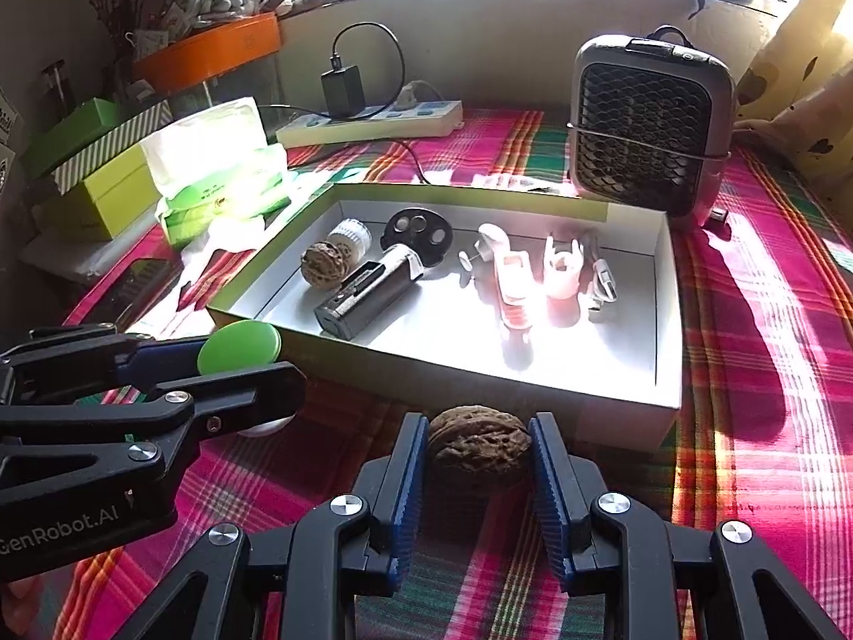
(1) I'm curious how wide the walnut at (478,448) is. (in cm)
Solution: 2.8 centimeters wide.
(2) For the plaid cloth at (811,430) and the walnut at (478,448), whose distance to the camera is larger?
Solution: Looks like the plaid cloth.
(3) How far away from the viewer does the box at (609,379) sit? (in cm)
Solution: 19.1 centimeters, roughly.
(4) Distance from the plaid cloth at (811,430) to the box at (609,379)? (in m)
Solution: That's roughly 0.116 meters.
